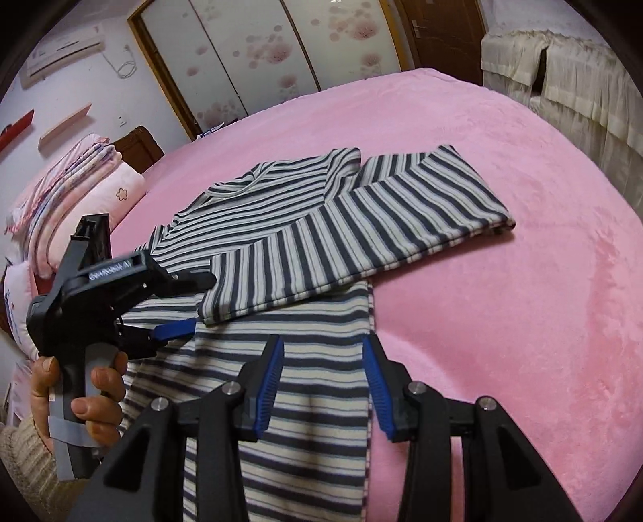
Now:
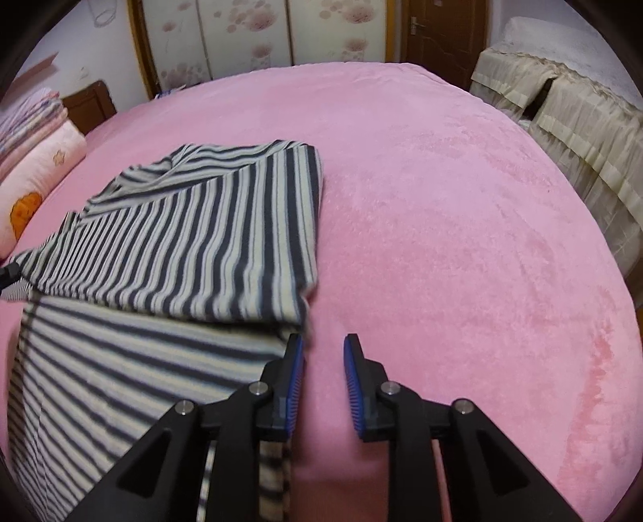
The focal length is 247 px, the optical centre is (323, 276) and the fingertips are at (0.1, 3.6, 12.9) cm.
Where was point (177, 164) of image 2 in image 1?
[259, 176]
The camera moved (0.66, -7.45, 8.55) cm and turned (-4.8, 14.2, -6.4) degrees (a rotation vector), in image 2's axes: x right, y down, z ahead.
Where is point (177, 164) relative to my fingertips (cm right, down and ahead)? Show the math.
Match in image 1: (259, 176)
Lens distortion: too large to triangulate
Depth ~ 23.7 cm
Right of the camera ~ -17.7 cm
Down from the camera ~ -13.5 cm
From the fingertips = (right, down, depth) - fingertips = (-17.7, -13.5, 23.7) - (0.1, 3.6, 12.9) = (-17.8, -17.1, 10.8) cm
Between the fingers? no
